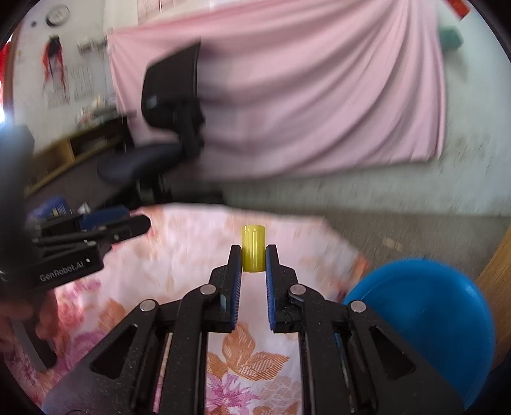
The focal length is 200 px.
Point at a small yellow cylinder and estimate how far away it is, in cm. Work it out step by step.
Location: (252, 234)
Edges: (253, 225), (253, 272)
Size in the image = 272 - 225 = 47 px
True size ≈ 3.0 cm
Depth = focal length × true size / size in the image = 200 × 3.0 / 47 = 12.8 cm
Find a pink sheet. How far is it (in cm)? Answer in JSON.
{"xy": [306, 87], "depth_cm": 76.2}
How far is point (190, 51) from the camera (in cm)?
67.1
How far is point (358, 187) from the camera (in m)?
0.995
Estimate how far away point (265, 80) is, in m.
0.781
